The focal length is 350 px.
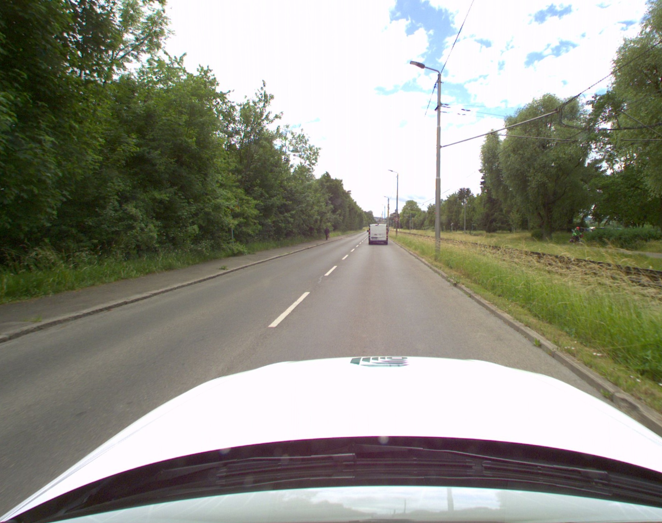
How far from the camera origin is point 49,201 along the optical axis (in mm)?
8905

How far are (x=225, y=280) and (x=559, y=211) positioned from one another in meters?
41.0

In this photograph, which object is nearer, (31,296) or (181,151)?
(31,296)

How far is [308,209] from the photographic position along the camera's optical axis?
33.0m

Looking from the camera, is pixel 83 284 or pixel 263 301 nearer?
pixel 263 301

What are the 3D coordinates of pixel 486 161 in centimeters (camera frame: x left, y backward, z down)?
(-2087, -4357, -1313)

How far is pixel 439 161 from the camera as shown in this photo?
14.8 meters

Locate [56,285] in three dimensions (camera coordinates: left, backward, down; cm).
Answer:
(613, -887, 47)

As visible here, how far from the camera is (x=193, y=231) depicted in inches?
573

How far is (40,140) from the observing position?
8682 mm

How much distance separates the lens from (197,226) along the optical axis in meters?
17.0

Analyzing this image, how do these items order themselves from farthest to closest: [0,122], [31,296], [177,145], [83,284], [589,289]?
1. [177,145]
2. [83,284]
3. [31,296]
4. [0,122]
5. [589,289]

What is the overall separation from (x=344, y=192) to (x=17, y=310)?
73.5 metres

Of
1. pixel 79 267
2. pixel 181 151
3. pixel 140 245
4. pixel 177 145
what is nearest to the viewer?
pixel 79 267

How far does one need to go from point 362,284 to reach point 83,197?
365 inches

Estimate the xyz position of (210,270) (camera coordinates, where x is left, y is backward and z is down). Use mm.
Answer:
(4159, -13091, 267)

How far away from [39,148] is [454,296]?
387 inches

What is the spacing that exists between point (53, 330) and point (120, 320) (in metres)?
0.85

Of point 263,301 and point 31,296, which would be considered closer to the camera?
point 263,301

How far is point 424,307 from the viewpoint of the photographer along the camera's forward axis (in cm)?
654

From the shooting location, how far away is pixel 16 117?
660cm

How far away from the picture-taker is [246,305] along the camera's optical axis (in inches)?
289

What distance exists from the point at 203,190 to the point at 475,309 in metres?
12.9
